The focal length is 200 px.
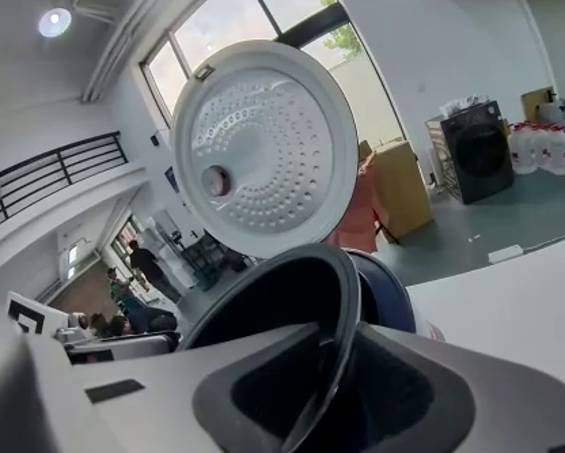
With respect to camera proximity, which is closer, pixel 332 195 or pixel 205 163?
pixel 332 195

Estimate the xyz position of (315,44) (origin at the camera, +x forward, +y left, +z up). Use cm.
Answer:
(222.7, -30.2, 247.8)

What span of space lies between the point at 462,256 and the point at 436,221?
0.576m

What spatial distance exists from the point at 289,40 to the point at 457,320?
11.188 ft

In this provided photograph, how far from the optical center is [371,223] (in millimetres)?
1260

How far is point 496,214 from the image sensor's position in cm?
107.9

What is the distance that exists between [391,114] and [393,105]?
0.131 meters

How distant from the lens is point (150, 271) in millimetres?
3549

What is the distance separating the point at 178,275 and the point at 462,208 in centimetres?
484.0

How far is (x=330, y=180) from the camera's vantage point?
0.216m

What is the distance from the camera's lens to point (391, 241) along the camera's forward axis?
1661mm

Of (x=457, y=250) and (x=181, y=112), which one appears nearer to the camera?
(x=181, y=112)

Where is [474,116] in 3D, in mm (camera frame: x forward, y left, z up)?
(1076, -1517, 943)

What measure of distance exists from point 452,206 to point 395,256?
841 millimetres

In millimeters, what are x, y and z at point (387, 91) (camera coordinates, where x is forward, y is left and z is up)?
(1986, -1189, 1666)

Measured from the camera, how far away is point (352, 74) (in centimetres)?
222.7

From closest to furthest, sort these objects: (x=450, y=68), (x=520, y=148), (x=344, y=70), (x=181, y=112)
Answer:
(x=181, y=112)
(x=520, y=148)
(x=450, y=68)
(x=344, y=70)

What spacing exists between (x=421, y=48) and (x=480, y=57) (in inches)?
29.53

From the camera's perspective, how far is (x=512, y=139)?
1079 millimetres

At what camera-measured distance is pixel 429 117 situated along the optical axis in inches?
72.59

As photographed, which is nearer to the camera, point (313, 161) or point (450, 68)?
point (313, 161)

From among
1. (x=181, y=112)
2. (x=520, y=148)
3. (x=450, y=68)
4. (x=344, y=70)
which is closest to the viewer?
(x=181, y=112)

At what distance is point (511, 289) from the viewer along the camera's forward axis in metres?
0.198
